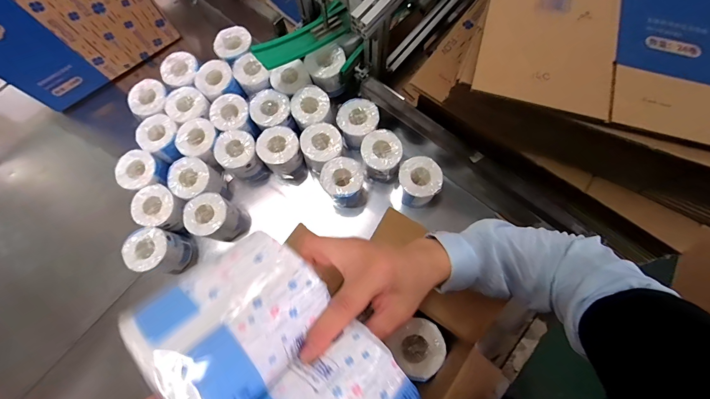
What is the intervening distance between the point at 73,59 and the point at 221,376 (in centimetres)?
102.6

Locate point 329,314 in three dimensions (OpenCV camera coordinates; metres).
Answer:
(-0.018, 0.081, 0.229)

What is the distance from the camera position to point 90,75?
89.3cm

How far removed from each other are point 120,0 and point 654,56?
1089mm

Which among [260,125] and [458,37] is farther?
[260,125]

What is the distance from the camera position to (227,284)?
0.207 m

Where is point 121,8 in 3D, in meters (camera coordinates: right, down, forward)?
(-0.576, -0.471, 0.810)

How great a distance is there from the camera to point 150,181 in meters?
0.751

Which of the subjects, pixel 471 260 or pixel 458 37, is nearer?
pixel 471 260

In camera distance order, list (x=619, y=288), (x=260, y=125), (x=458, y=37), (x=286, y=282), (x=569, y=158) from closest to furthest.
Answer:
(x=286, y=282) → (x=619, y=288) → (x=569, y=158) → (x=458, y=37) → (x=260, y=125)

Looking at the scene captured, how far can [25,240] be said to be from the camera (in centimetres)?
97.1

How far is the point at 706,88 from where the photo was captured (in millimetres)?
472

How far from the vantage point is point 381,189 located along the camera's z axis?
0.846 m

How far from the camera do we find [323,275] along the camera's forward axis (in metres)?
0.248

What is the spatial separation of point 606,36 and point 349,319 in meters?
0.580

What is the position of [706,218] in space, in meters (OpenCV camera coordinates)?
(0.629, 0.034, 0.587)

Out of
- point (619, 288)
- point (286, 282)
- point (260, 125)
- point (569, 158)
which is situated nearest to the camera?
point (286, 282)

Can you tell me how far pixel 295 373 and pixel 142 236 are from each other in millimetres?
633

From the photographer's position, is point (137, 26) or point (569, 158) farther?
point (137, 26)

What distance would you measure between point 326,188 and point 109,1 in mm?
688

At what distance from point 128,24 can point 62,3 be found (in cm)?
14.0

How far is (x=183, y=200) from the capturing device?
74.5 centimetres

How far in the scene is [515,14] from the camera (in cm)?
57.1
